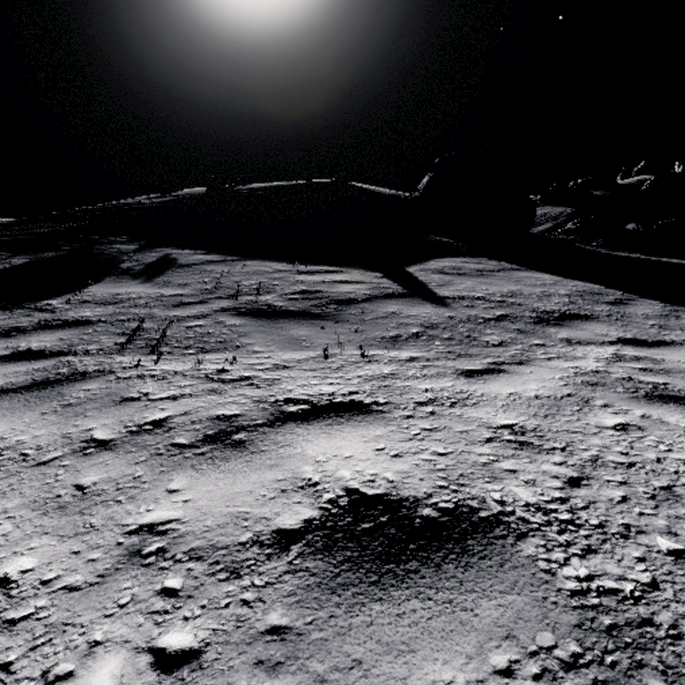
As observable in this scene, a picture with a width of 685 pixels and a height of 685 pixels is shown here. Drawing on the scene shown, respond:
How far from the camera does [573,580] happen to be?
1.02 m

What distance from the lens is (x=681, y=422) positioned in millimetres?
2075

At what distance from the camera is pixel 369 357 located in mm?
3686

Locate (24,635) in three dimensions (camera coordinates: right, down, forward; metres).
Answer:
(-0.75, 0.70, 1.06)

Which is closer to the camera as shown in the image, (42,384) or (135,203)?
(42,384)

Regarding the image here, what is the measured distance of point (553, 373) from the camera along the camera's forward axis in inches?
116

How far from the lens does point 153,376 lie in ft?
10.3

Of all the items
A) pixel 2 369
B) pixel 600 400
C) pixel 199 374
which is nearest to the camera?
pixel 600 400

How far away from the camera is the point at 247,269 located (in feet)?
25.9

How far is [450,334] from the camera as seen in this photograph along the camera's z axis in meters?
4.44

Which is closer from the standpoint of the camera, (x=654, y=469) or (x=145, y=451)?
(x=654, y=469)

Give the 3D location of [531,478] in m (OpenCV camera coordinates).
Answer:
(0.69, 0.49, 1.48)

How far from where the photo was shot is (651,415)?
2159 mm

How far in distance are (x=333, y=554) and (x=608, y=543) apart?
30.9 inches

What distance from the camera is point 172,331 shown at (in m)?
4.64

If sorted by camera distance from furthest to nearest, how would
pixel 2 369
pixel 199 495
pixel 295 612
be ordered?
pixel 2 369
pixel 199 495
pixel 295 612

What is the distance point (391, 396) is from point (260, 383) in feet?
2.99

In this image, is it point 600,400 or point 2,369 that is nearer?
point 600,400

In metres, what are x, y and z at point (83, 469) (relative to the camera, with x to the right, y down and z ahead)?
(-1.06, 0.53, 1.85)

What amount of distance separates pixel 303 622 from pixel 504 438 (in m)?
1.18

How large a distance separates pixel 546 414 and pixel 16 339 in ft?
16.2

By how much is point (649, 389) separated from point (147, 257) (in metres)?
9.20

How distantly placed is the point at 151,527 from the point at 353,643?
79 centimetres
